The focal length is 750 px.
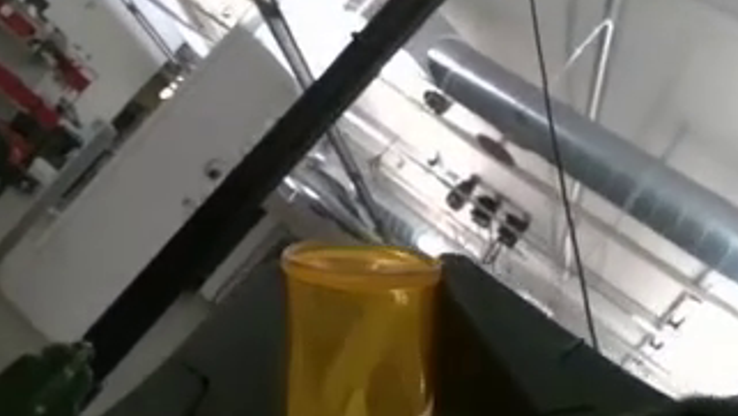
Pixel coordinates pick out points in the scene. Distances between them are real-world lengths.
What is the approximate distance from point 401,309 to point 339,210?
5605 millimetres

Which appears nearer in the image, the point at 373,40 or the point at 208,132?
the point at 373,40

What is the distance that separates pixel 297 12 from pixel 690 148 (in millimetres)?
2346

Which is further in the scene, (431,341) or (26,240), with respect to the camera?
(26,240)

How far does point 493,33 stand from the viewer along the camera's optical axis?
4102 mm

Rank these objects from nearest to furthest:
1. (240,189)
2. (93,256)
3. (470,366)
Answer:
(470,366), (240,189), (93,256)

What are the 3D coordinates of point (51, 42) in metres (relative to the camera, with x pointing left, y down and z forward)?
(2.334, -1.217, 5.159)

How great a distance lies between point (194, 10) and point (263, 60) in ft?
3.358

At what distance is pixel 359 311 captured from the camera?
10.6cm

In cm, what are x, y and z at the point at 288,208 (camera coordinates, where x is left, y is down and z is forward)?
(62.7, -0.2, 565.9)

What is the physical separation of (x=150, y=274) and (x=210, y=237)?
6.6cm

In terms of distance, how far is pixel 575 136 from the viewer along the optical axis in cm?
367.8

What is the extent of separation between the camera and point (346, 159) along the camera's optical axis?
5619mm

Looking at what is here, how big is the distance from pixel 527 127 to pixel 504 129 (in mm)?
141

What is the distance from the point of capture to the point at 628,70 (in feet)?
12.035

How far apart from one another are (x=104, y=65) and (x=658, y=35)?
12.470 feet

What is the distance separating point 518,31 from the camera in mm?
3930

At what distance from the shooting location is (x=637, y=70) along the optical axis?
11.918 ft

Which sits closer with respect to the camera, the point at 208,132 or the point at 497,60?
the point at 497,60

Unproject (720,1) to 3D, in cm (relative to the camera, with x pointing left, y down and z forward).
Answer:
(-132.0, -79.2, 299.5)

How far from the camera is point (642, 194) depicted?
3.626 m

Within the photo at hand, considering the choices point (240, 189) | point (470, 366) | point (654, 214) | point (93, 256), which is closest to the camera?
point (470, 366)

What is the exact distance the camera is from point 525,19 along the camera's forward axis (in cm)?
383.4
